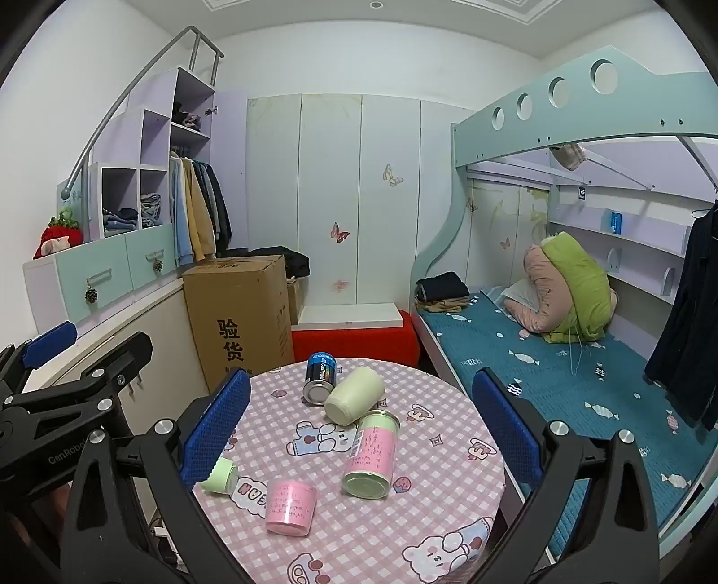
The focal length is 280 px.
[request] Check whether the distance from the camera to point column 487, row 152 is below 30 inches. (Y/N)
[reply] N
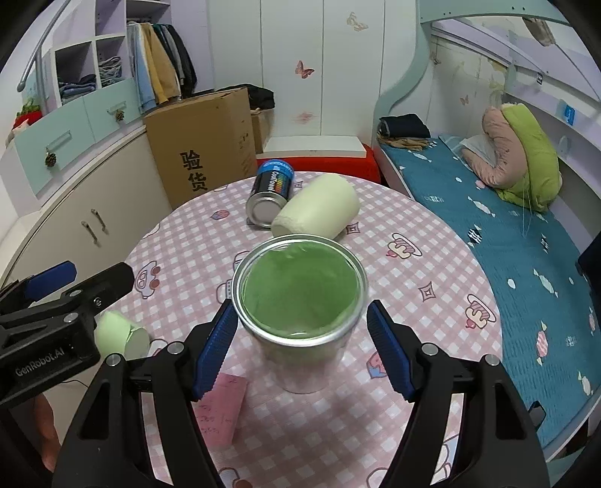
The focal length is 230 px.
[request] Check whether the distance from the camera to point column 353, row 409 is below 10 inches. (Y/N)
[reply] Y
